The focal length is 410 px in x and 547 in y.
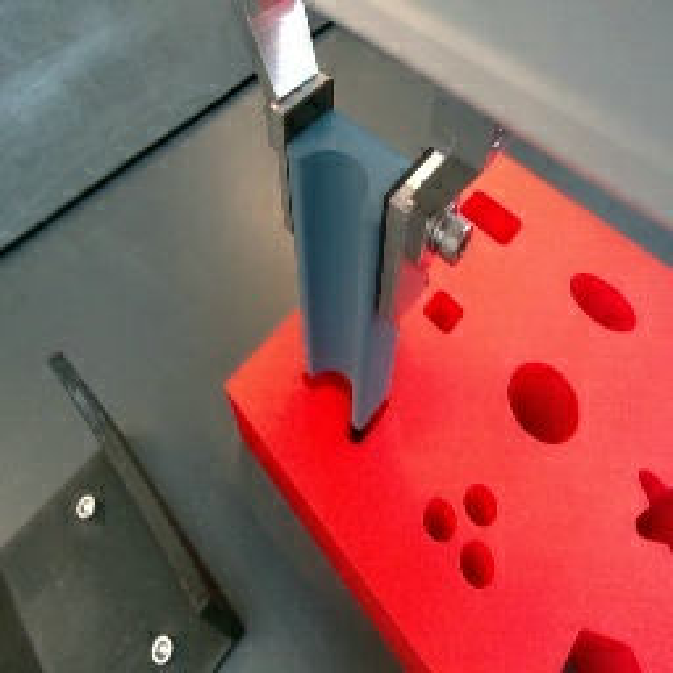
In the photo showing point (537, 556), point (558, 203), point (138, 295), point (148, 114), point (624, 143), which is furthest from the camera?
point (148, 114)

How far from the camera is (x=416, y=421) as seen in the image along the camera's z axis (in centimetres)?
20.4

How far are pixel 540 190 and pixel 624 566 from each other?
0.180 m

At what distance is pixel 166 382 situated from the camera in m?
0.271

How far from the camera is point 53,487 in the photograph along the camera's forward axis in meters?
0.241

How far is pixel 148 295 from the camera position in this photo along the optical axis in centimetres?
30.2

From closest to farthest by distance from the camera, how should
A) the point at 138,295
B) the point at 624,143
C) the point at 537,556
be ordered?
the point at 624,143 < the point at 537,556 < the point at 138,295

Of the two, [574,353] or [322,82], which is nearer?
[322,82]

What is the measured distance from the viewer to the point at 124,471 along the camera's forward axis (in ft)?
0.613

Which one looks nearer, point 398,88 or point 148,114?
point 148,114

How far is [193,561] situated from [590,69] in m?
0.181

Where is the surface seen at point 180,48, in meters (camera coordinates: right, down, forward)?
(-0.139, -0.202, 0.380)

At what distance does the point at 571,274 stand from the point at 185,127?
33.9cm

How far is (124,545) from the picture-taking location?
21.9 centimetres

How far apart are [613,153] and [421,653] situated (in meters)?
0.153

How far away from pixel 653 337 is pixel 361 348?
0.183 m

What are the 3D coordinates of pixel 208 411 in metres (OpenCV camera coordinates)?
(-0.077, 0.036, 0.262)

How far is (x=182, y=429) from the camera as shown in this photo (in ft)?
0.843

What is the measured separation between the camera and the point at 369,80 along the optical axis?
418mm

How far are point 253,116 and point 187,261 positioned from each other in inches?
5.65

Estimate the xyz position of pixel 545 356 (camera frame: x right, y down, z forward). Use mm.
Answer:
(117, 8, 220)

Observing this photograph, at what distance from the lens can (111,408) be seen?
0.263 m

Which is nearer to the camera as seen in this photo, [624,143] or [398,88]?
[624,143]
